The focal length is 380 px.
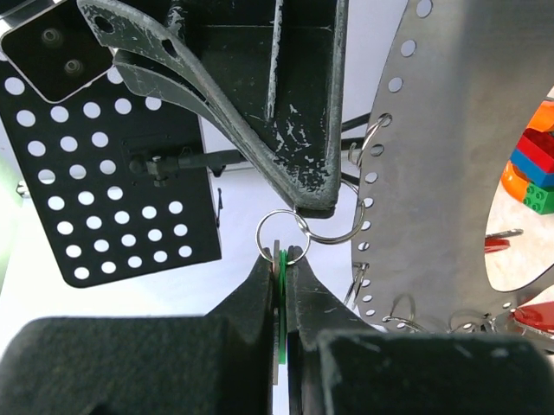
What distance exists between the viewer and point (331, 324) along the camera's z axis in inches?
3.07

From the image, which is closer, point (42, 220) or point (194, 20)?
point (194, 20)

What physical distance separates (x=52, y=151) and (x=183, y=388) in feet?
2.018

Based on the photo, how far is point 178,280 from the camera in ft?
2.743

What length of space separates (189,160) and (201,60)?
1.460 ft

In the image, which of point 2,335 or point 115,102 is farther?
point 2,335

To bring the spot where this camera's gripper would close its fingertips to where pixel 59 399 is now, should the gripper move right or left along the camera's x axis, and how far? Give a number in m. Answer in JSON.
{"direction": "left", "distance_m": 0.020}

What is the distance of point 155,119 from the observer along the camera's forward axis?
1.841 feet

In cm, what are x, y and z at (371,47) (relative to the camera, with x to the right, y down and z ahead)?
(19.2, -32.5, 75.0)

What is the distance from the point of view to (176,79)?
0.153m

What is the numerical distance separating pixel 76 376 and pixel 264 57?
4.82 inches

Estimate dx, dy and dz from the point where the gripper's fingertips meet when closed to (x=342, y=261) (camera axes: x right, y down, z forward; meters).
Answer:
(0.148, 0.105, 0.710)

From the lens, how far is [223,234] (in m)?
0.903

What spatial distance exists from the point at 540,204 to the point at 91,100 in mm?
610

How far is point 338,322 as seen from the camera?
0.080m

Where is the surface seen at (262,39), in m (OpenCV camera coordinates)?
(-0.005, -0.061, 0.135)

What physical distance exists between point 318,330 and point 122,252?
62.1 centimetres

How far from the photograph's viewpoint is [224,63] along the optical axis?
13.4 cm

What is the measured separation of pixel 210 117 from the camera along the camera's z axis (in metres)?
0.152

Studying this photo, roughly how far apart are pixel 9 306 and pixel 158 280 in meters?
0.314

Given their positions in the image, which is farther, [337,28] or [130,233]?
[130,233]

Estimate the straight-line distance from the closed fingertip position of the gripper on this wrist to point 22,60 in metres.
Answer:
0.143

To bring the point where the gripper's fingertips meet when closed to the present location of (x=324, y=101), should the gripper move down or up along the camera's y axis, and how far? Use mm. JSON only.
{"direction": "up", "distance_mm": 55}

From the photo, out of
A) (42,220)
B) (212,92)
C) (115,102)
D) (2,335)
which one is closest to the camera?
(212,92)

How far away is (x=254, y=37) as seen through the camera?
136 mm

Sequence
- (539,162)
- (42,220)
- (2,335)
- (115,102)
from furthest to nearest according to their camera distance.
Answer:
(2,335) → (42,220) → (115,102) → (539,162)

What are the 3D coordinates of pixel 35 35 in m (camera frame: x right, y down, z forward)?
(-0.105, -0.075, 0.162)
